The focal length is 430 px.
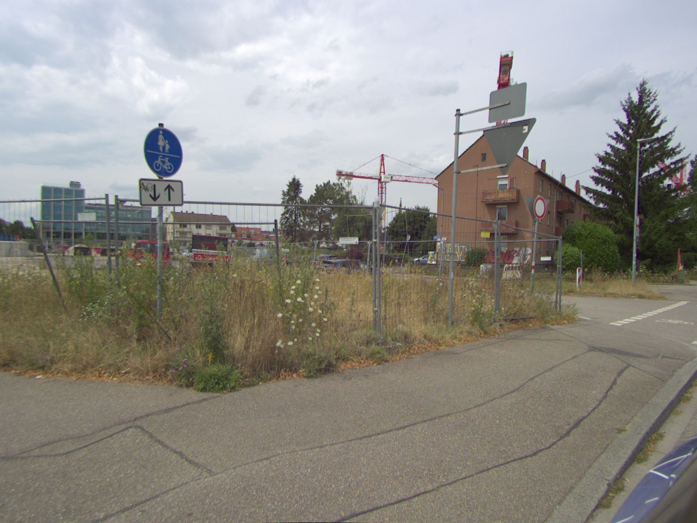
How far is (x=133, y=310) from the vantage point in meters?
5.08

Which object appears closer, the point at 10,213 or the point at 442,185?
the point at 10,213

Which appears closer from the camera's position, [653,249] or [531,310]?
[531,310]

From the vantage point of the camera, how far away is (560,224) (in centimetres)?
4912

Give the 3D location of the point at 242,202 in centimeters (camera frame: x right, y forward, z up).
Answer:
(-142, 564, 76)

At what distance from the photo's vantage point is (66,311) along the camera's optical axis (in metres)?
5.87

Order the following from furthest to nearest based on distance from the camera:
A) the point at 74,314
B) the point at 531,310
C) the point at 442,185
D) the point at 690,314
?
the point at 442,185 → the point at 690,314 → the point at 531,310 → the point at 74,314

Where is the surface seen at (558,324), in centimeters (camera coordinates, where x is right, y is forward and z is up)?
(423, 914, -123)

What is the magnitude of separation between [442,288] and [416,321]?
6.63ft

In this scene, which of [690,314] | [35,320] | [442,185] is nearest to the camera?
[35,320]

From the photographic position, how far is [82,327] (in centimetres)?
554

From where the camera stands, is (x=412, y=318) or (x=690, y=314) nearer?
(x=412, y=318)

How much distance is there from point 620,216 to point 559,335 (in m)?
45.6

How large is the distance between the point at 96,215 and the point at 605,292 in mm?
21247

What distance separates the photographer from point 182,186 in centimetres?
553

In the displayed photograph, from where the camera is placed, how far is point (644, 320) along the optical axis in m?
11.6

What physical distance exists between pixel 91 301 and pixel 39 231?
55.6 inches

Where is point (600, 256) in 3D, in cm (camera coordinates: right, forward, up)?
(2248, 4057, 40)

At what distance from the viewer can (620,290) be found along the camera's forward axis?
67.3ft

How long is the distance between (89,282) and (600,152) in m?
51.7

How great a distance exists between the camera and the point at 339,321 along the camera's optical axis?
6.54 m

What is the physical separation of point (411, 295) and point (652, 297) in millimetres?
16067

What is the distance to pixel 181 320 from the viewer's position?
4912mm
